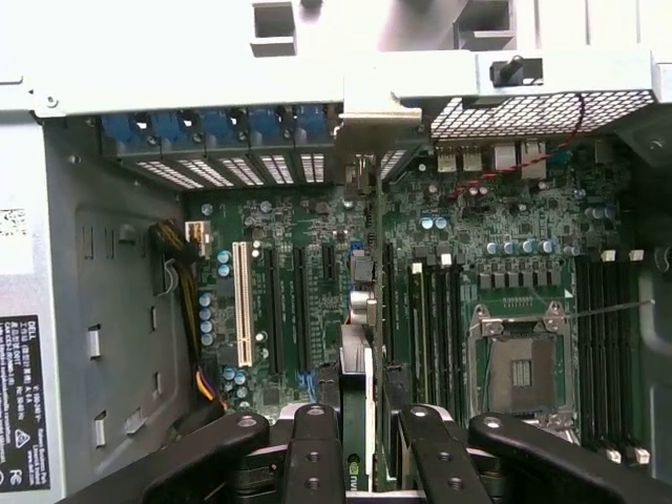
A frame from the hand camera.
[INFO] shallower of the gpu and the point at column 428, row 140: The gpu
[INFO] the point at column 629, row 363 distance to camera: 11.8 inches
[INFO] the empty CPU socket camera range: 11.8 inches
